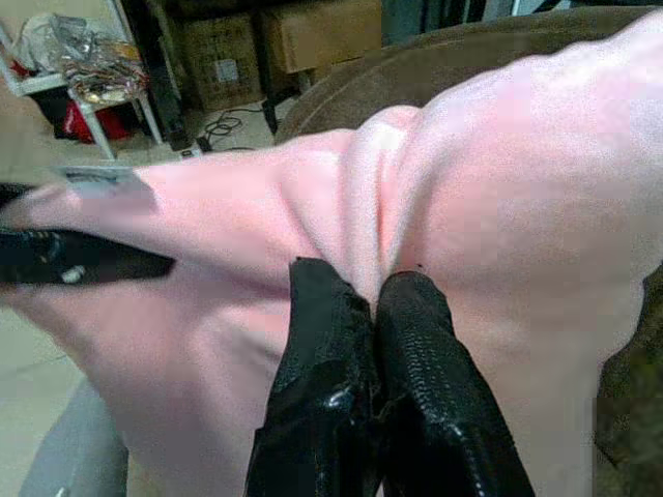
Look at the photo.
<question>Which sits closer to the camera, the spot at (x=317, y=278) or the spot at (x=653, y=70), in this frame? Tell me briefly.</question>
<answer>It's the spot at (x=317, y=278).</answer>
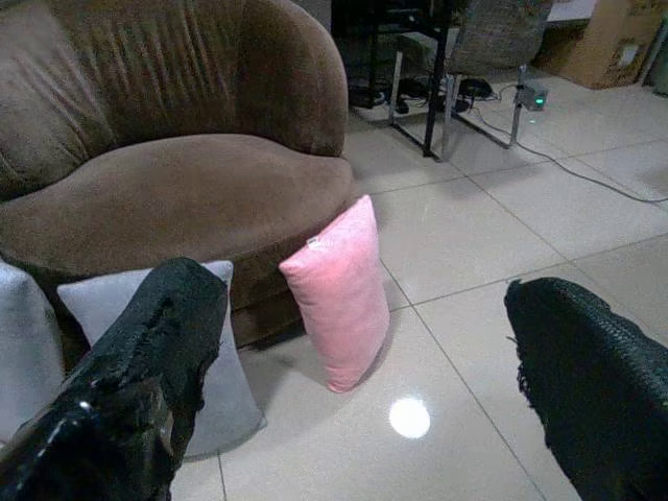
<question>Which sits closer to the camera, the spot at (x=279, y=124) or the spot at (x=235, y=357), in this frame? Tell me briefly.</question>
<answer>It's the spot at (x=235, y=357).</answer>
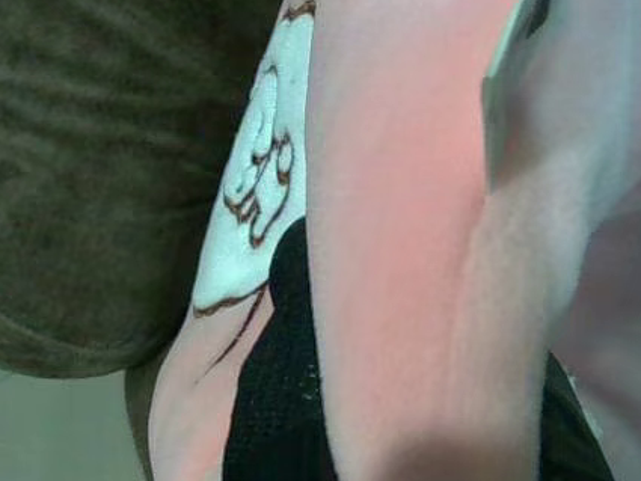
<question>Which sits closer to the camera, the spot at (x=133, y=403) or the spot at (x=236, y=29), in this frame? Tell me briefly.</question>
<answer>It's the spot at (x=236, y=29).</answer>
